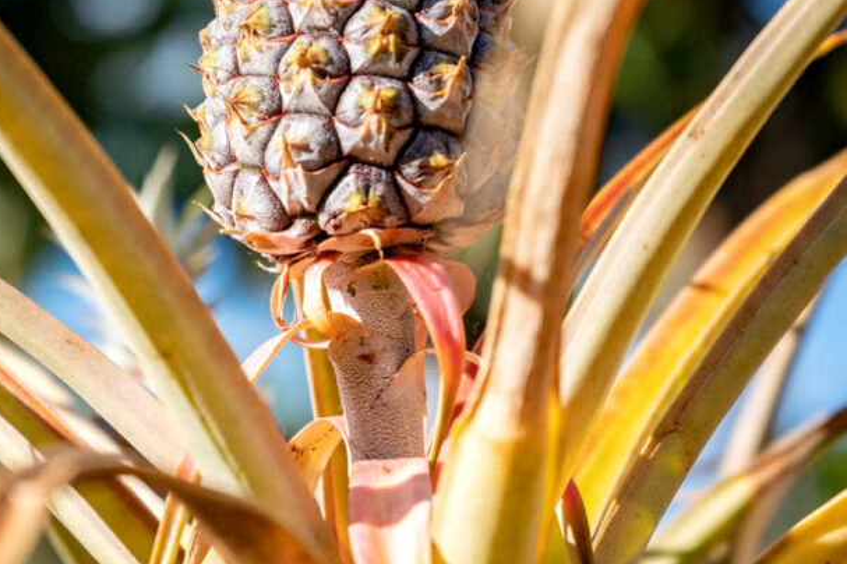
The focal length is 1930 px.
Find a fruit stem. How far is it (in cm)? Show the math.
Location: (377, 362)
Opposite edges: (363, 267), (391, 458)
Size in pixels = sqrt((391 - 363)^2 + (458 - 267)^2) = 193 px
Real size: about 6.5 cm
Distance = focal length * real size / size in pixels = 1930 * 6.5 / 193 = 65.0 cm
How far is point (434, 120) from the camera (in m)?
0.64
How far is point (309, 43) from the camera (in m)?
0.64
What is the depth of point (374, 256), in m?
0.64
